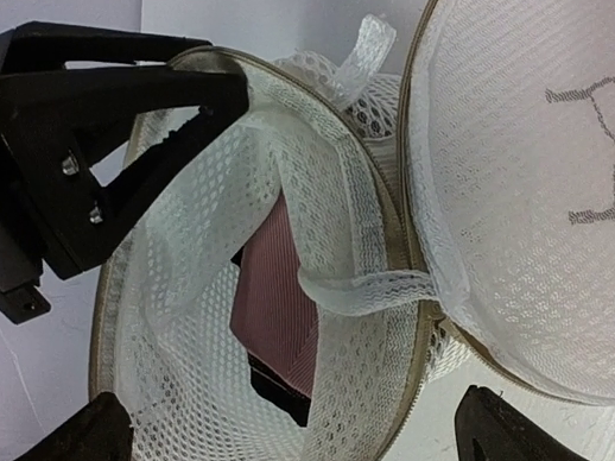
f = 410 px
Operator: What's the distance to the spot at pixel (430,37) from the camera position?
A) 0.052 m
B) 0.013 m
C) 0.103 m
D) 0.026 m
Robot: C) 0.103 m
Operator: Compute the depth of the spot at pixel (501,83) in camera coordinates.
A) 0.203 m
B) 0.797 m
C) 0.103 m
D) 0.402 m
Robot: C) 0.103 m
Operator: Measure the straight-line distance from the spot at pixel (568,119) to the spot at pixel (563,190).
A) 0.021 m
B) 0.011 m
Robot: A) 0.021 m
